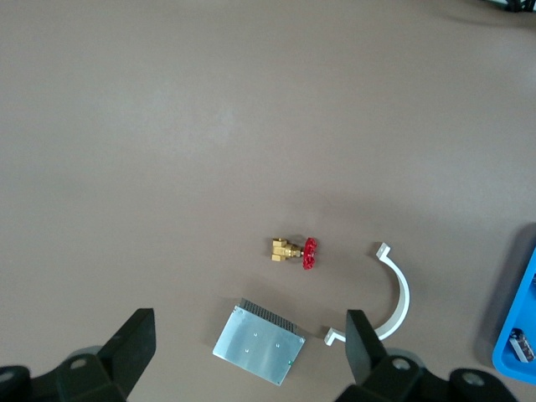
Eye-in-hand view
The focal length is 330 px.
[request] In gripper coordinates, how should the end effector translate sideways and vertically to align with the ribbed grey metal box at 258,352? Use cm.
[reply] Left 1.1 cm; down 21.9 cm.
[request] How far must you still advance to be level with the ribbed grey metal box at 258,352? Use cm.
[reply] 36.3 cm.
